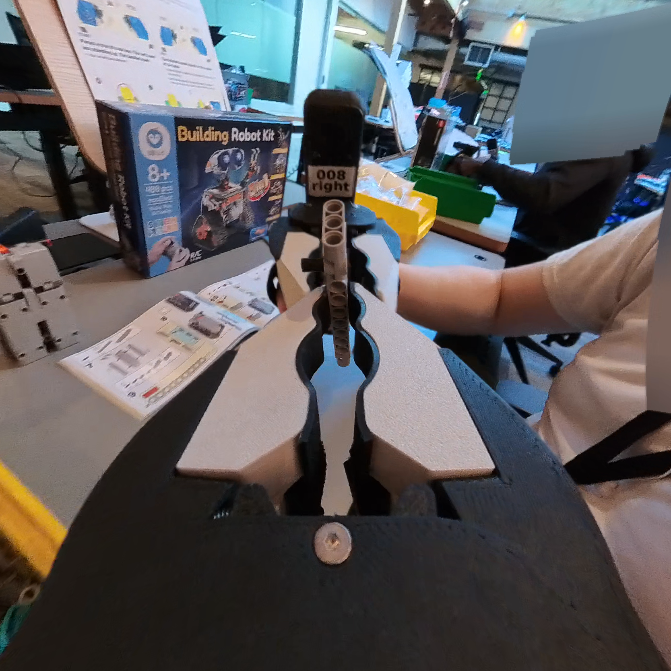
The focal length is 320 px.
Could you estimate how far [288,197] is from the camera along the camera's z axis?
965mm

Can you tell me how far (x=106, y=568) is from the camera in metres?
0.054

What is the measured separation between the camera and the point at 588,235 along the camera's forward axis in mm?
1103

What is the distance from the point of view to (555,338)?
4.347 feet

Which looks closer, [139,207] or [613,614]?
[613,614]

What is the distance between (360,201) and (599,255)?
21.25 inches

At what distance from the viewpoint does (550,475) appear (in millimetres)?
64

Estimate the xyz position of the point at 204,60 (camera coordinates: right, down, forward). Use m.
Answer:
(-0.242, -0.511, 0.575)

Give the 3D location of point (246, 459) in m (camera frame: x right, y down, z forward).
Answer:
(-0.018, 0.025, 0.068)

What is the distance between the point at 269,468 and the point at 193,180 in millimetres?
523

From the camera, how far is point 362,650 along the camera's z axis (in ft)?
0.140

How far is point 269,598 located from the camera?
0.047 m

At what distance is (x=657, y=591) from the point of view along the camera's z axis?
0.688 ft

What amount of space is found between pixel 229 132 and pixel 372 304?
1.683 feet

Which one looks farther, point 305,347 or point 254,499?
point 305,347

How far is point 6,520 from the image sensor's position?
0.633 ft

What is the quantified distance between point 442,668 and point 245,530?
0.031 m

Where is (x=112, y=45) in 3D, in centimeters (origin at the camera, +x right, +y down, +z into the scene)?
(-30.9, -40.6, 43.4)

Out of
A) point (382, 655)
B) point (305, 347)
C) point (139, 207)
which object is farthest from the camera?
point (139, 207)

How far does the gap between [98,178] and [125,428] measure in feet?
6.904

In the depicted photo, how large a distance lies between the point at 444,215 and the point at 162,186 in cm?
88.7

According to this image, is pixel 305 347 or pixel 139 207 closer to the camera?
pixel 305 347

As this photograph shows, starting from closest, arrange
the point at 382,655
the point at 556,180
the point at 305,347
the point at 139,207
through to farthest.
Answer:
the point at 382,655 < the point at 305,347 < the point at 139,207 < the point at 556,180
